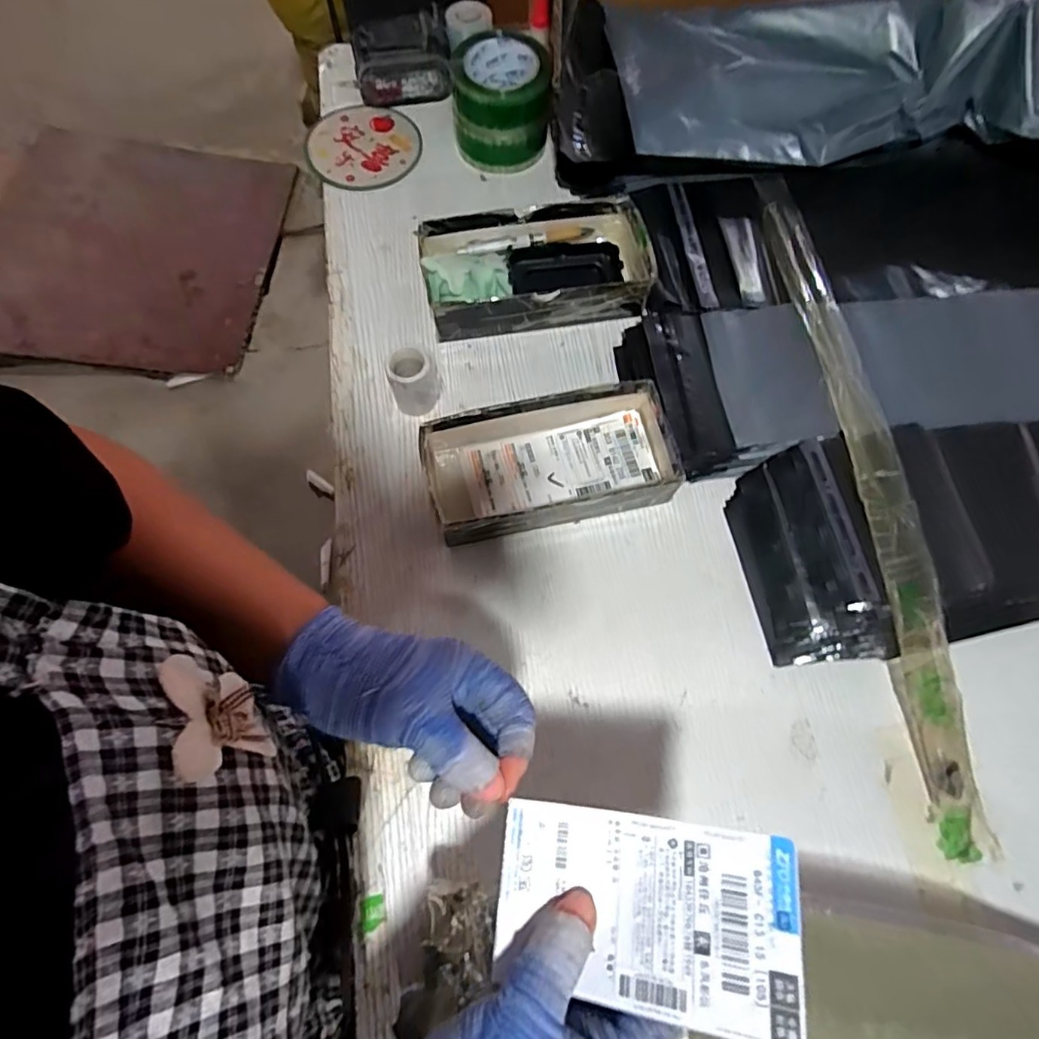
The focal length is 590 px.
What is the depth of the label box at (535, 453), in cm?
53.3
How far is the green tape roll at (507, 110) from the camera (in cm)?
66.2
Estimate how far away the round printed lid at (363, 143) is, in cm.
69.6
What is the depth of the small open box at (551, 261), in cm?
60.5
